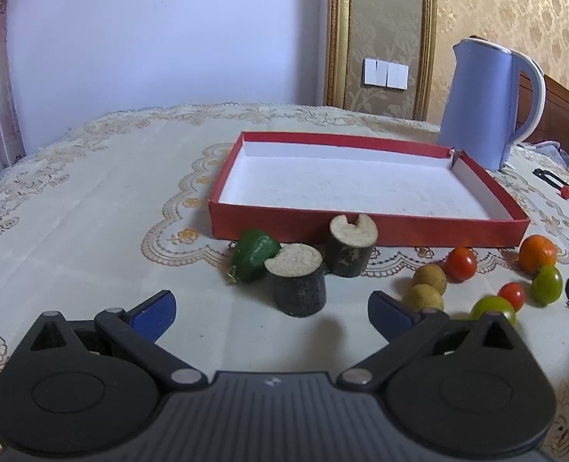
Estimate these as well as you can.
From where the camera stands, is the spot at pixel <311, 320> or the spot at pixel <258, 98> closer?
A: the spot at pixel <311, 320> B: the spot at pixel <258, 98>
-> A
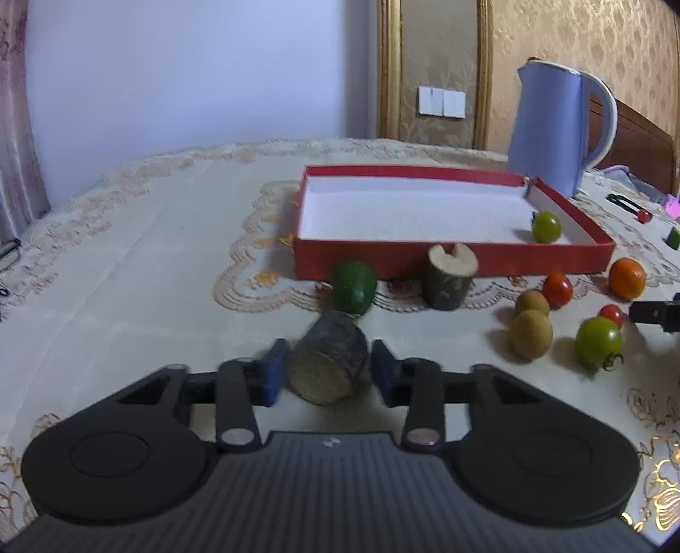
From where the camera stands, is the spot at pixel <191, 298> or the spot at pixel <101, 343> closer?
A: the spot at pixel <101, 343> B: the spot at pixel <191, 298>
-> A
